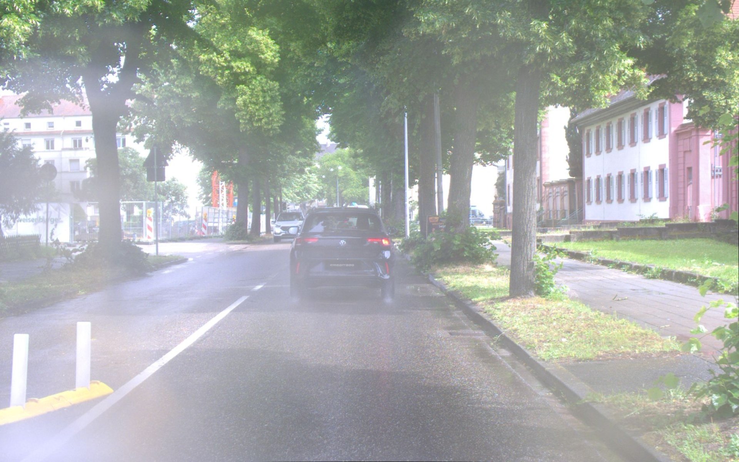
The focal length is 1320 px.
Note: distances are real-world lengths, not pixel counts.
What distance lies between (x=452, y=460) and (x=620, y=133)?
70.0 metres

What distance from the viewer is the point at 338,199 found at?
835 inches

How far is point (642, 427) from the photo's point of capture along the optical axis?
8.47 m

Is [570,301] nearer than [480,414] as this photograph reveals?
No

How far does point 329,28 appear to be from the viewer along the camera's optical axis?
139ft

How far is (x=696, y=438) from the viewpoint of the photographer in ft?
26.1

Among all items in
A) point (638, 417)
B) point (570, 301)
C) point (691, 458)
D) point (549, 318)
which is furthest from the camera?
point (570, 301)

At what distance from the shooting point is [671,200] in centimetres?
6359

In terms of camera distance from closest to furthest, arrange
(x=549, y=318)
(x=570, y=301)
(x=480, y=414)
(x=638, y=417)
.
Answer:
(x=638, y=417)
(x=480, y=414)
(x=549, y=318)
(x=570, y=301)

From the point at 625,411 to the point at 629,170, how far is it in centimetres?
6512

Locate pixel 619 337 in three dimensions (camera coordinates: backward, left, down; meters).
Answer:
(-13.45, -2.58, 1.13)

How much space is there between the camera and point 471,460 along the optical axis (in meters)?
7.96

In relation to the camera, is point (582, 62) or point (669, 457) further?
point (582, 62)

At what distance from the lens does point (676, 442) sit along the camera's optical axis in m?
7.97

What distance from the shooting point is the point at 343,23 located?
127 ft

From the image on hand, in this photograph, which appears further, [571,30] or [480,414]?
[571,30]

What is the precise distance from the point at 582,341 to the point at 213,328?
193 inches

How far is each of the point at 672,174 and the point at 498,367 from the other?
173ft

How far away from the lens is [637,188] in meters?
70.9

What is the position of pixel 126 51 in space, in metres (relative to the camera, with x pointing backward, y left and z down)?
(-32.75, 5.99, -4.32)

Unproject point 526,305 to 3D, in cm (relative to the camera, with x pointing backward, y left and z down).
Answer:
(-1798, -217, 107)

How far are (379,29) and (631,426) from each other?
3510 centimetres

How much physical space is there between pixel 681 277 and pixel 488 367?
478 inches
